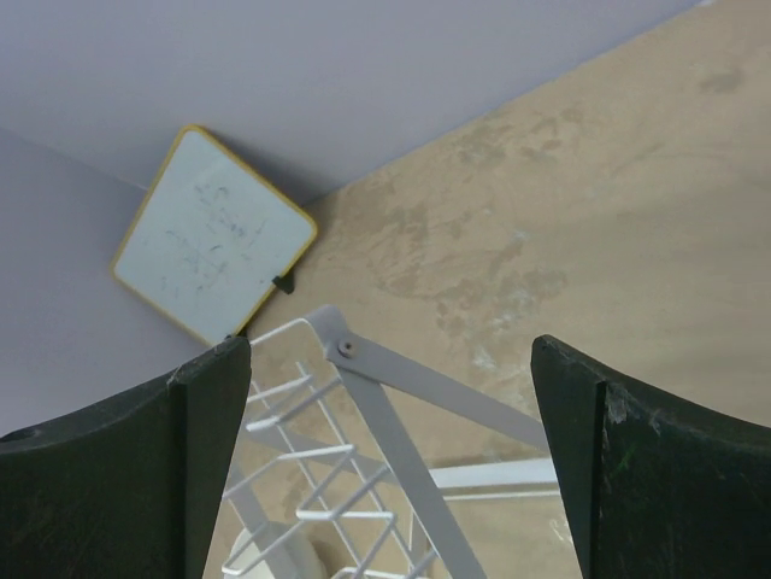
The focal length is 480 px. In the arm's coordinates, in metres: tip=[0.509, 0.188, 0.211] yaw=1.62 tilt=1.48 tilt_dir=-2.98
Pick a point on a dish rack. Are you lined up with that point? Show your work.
Dish rack: pixel (365, 364)
Going straight down, the gripper lands at: (660, 440)
Error right in the image: about -0.023 m
Error up in the image: about 0.003 m
Image right, in the arm's axes = (cos(yaw), sin(yaw)) = (cos(1.62), sin(1.62)) = (-0.049, 0.999)
Image up, in the arm's axes = (-sin(yaw), cos(yaw)) = (-0.999, -0.049)
Move = error right * image right + error up * image up = -0.023 * (-0.049, 0.999) + 0.003 * (-0.999, -0.049) = (-0.002, -0.023) m
New position = tip + move = (0.509, 0.188) + (-0.002, -0.023) = (0.507, 0.165) m
Distance to move = sqrt((-0.002)^2 + (-0.023)^2) = 0.023 m
Lined up (within 0.02 m)? 0.023 >= 0.02, so no
